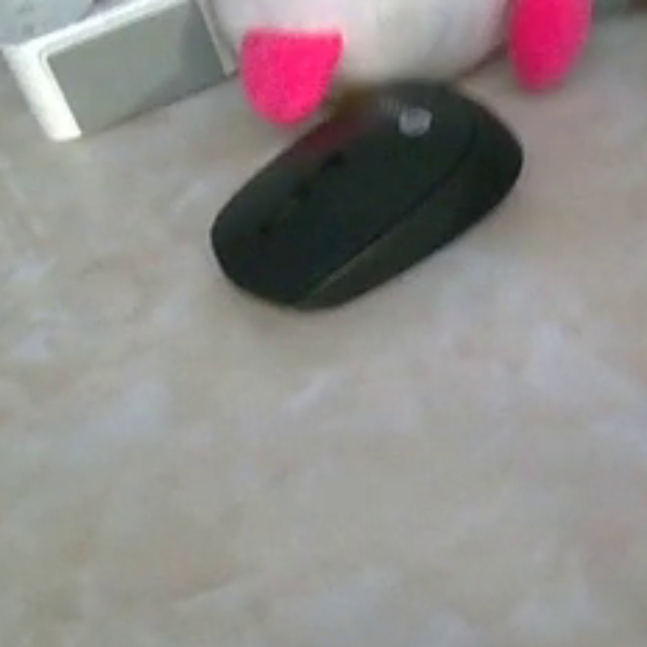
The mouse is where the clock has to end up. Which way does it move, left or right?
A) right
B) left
A
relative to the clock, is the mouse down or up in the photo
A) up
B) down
B
